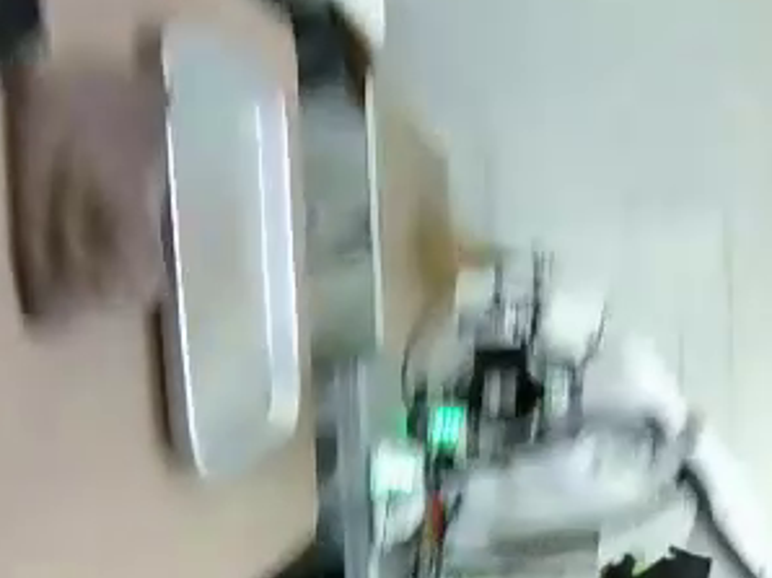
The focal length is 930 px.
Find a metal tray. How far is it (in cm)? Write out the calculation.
Pixel: (231, 294)
Edge pixels: (216, 37), (239, 470)
Size in pixels = √((239 − 216)² + (470 − 37)²) = 434 px
Real size ≈ 39.1 cm
Depth = focal length × real size ÷ size in pixels = 930 × 39.1 ÷ 434 = 83.8 cm
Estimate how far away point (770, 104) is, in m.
3.56
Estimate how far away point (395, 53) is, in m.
4.21
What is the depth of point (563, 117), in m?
3.91
